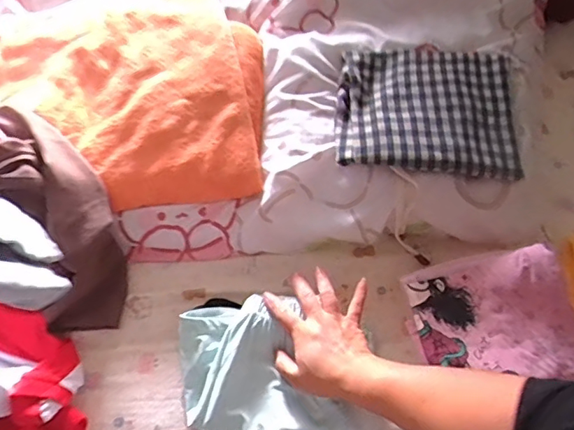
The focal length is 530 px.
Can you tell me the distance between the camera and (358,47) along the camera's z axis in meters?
0.727

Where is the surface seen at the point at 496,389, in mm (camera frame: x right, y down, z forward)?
(169, 141, 421)

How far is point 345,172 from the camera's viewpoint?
2.118 feet

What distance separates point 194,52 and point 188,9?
3.77 inches

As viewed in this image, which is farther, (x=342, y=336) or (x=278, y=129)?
(x=278, y=129)

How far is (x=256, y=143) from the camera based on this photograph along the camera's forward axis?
0.688 meters

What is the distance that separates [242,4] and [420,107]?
1.070ft

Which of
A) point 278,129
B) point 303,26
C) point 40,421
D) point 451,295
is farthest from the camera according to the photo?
point 303,26

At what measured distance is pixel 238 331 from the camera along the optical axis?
0.606 meters

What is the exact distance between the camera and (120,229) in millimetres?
677

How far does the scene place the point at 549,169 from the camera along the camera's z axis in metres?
0.757

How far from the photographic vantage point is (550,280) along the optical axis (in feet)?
1.853

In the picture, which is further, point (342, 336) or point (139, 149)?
point (139, 149)

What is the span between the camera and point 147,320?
0.654 metres

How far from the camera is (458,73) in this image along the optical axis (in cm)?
69.1

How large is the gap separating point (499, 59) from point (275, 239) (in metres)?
0.384

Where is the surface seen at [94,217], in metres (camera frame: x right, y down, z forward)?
(-0.225, 0.003, 0.623)

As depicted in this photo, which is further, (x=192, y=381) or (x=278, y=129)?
(x=278, y=129)

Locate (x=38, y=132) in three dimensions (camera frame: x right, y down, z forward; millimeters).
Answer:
(-298, -99, 642)

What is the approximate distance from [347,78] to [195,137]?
21.5 centimetres

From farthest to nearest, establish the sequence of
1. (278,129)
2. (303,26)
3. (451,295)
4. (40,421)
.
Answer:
(303,26) → (278,129) → (451,295) → (40,421)

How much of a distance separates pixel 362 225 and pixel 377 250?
0.058 meters

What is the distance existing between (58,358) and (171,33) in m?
0.443
